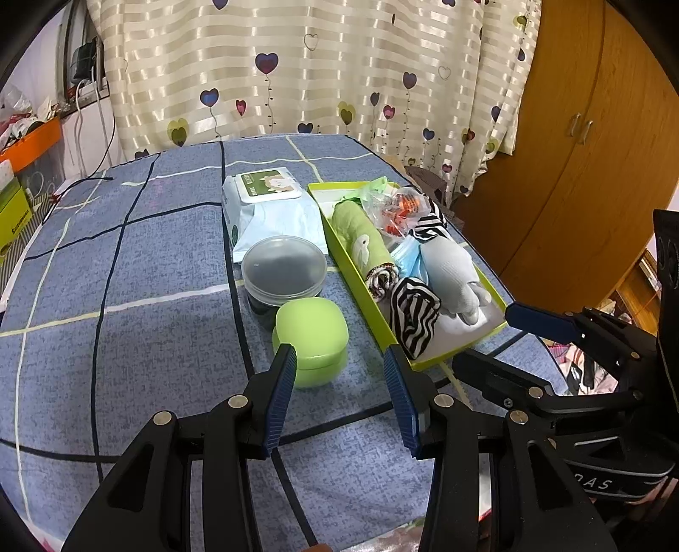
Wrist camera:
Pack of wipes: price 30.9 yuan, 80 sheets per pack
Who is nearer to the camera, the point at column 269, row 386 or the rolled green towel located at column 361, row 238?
the point at column 269, row 386
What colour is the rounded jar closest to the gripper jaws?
Light green
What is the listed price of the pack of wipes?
30.9 yuan
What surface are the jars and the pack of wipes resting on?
They are on a table covered with a blue cloth with dark and pale lines.
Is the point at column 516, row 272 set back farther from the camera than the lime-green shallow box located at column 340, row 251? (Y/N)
Y
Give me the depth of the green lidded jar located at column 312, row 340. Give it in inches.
6.5 inches
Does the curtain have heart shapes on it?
Yes, the curtain is decorated with heart shapes.
